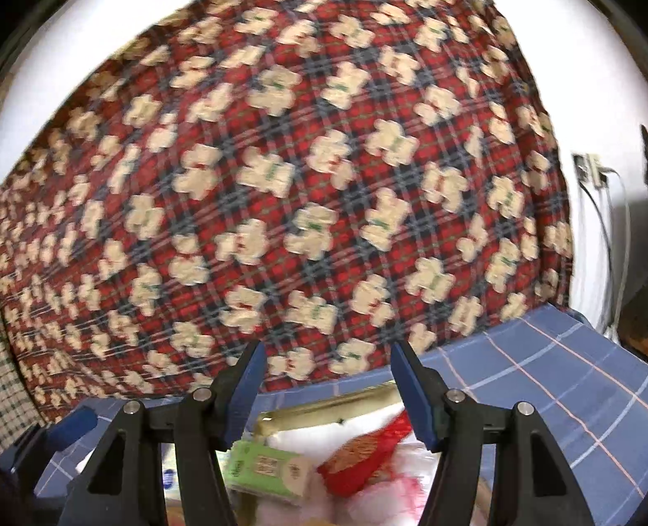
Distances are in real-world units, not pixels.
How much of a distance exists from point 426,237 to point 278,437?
0.34 m

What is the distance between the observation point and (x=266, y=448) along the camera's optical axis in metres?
0.18

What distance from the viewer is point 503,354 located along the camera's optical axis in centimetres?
29.8

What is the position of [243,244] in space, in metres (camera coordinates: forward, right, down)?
(0.332, -0.109, -0.026)

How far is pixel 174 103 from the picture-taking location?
0.30 meters

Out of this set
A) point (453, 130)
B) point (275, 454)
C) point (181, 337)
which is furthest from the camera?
point (181, 337)

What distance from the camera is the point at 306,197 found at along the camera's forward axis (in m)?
0.33

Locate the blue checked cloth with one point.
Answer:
(552, 378)

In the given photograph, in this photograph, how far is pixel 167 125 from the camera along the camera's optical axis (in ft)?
0.96

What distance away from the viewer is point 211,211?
318 millimetres

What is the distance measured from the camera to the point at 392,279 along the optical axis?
36.1cm

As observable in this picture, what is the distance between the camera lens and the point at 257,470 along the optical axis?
155 mm

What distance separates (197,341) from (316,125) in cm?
36.7

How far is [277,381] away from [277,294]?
16.0 centimetres

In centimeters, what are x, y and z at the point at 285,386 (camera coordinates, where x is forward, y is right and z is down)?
(39.2, -6.6, 20.8)

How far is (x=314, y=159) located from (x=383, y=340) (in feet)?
0.94

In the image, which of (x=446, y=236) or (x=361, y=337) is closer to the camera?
(x=446, y=236)

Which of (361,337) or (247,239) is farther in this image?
(361,337)
